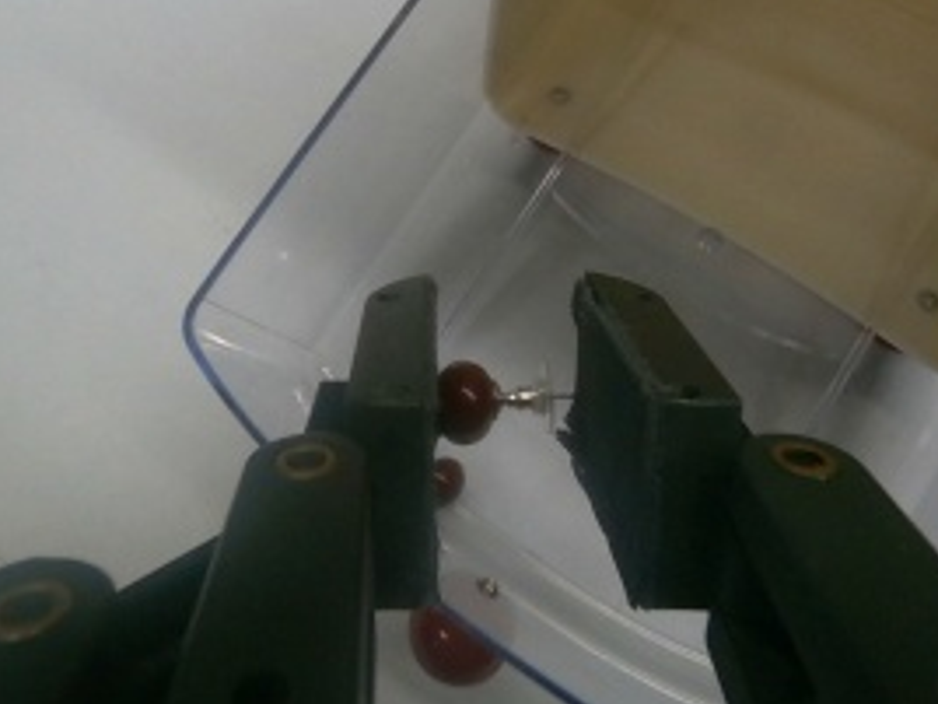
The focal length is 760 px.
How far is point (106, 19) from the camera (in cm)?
22.0
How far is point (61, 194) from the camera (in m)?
0.20
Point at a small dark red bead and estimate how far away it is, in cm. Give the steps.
Location: (460, 656)
Edges: (411, 620), (481, 678)
Size in pixels = sqrt((481 - 411)^2 + (678 - 620)^2) = 91 px
Actual size: about 1.5 cm
Depth = focal length * actual size / size in pixels = 760 * 1.5 / 91 = 12.5 cm
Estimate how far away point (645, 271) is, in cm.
18.8
